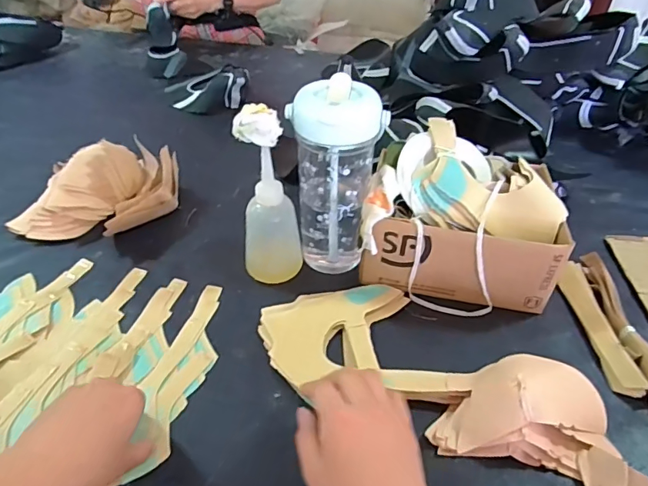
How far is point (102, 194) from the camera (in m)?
0.580
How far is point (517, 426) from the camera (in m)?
0.375
